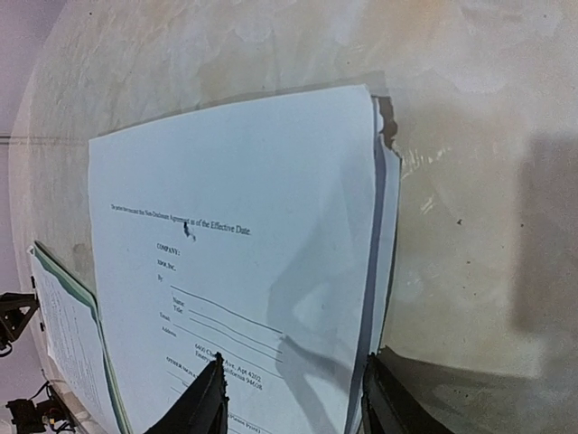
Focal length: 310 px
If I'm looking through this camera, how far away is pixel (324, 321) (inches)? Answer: Approximately 3.9 in
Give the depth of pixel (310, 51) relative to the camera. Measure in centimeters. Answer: Approximately 9.6 cm
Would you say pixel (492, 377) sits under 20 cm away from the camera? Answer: Yes
